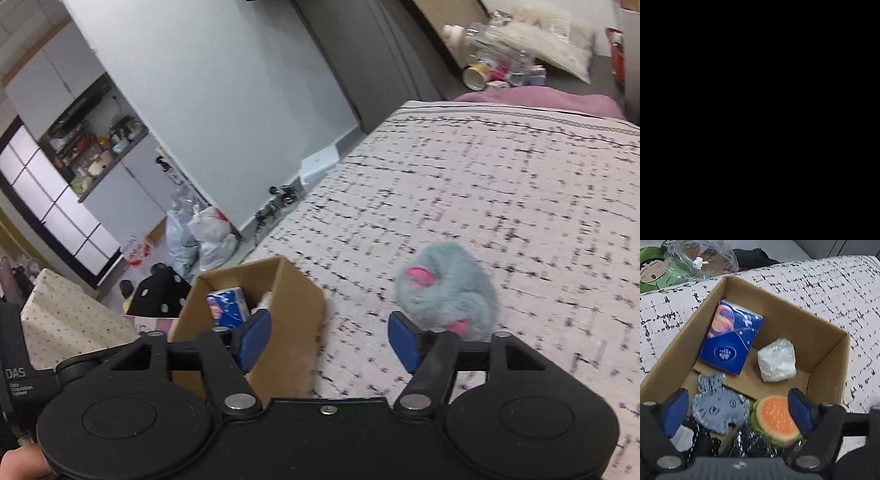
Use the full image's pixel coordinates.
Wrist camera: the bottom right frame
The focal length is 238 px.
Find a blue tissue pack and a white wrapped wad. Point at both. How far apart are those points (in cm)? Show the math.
Blue tissue pack: at (730, 340), depth ≈ 26.2 cm
White wrapped wad: at (777, 359), depth ≈ 26.5 cm
Difference in the image plane ≈ 5.6 cm
Depth difference = 26.5 - 26.2 = 0.3 cm
Distance = √(difference in the image plane² + depth difference²) = √(5.6² + 0.3²) = 5.6 cm
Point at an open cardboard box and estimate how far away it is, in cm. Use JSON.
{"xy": [831, 353], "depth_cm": 26.2}
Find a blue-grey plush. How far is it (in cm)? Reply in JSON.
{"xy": [719, 407], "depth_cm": 23.6}
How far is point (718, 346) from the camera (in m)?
0.265
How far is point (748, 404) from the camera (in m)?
0.260
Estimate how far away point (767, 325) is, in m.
0.281
